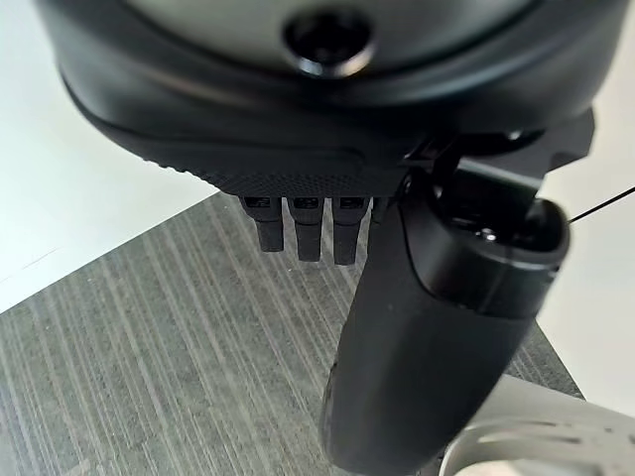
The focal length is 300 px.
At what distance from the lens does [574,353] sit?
1.550 feet

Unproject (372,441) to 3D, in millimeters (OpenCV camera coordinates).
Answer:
(12, 57, 90)

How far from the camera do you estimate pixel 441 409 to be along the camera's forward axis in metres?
0.074

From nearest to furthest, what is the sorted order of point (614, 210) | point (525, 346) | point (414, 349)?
point (414, 349), point (614, 210), point (525, 346)

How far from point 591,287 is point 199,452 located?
69.2 cm

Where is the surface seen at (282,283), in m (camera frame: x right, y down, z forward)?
(-0.100, 0.065, 0.601)

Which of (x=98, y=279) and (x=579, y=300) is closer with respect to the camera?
(x=579, y=300)

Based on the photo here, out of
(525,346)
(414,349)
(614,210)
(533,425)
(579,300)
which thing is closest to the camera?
(414,349)

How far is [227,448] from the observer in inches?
22.26

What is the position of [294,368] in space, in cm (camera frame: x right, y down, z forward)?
(-7.2, 22.6, 57.6)

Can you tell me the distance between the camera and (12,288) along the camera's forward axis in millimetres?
625

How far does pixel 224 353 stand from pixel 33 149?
43.2 cm

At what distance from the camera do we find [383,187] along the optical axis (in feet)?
0.241

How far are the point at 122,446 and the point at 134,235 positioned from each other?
42.1 centimetres

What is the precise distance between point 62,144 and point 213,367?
17.17 inches

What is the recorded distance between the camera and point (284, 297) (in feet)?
1.956

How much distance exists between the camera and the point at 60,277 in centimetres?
65.8

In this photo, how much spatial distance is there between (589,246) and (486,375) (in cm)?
38.3

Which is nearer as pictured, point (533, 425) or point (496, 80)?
point (496, 80)

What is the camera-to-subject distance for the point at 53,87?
339 mm

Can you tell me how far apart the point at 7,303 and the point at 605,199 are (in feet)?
3.508

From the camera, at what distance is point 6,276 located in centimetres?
59.4

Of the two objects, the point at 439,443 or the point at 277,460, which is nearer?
the point at 439,443
